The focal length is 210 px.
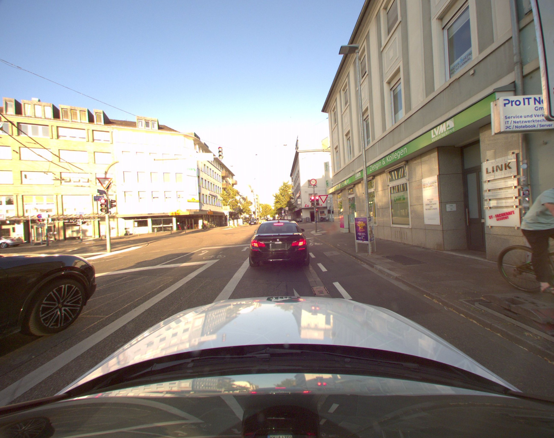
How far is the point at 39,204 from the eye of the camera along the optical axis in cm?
2792

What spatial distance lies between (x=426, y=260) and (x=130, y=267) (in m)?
9.39

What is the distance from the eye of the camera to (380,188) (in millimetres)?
10270

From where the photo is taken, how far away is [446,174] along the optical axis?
652 cm

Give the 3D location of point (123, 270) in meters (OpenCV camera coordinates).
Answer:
(-5.17, 1.70, 6.79)

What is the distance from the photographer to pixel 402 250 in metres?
7.16

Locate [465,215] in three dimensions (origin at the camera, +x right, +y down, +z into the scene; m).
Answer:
(5.74, -0.09, 6.44)

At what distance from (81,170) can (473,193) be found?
41982 mm

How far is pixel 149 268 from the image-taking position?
685 centimetres

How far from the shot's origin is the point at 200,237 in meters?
19.3

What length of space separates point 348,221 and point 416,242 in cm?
750

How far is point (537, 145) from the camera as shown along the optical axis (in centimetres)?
404

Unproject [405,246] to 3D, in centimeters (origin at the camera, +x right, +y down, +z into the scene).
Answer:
(477, 108, 795)

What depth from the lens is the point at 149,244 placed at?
632 inches

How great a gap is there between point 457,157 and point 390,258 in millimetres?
3834

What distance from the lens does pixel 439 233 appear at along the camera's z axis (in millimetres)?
6636

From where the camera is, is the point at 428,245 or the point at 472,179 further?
the point at 428,245

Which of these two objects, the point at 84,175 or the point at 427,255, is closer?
the point at 427,255

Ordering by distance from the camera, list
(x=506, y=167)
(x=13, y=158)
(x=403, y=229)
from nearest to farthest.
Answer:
(x=506, y=167) → (x=403, y=229) → (x=13, y=158)

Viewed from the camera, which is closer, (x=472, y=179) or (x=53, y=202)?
(x=472, y=179)

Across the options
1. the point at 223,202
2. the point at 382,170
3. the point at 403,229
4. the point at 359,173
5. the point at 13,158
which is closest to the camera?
the point at 403,229

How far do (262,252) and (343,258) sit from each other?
115 inches

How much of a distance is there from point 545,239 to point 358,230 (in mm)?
4501
